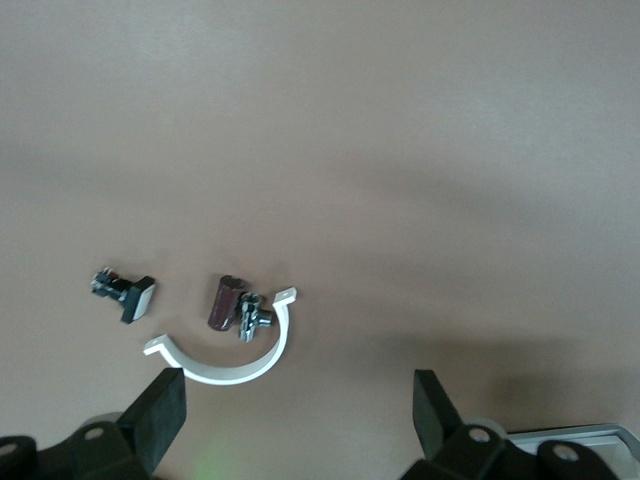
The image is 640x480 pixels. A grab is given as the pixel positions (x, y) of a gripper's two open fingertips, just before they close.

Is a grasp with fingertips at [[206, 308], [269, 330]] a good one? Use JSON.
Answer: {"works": true}

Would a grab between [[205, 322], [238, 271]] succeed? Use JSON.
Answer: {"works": true}

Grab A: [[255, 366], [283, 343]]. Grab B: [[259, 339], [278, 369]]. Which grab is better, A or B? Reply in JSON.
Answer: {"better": "B", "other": "too_narrow"}

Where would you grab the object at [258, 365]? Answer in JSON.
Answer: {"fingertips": [[256, 345], [270, 375]]}

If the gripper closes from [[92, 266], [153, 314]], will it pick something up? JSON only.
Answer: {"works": true}

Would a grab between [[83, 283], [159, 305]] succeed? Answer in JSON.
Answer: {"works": true}

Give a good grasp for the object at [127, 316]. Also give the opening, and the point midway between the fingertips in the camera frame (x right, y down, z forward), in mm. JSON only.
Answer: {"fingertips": [[118, 319], [142, 264]], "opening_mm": 82, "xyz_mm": [-227, 57, 454]}

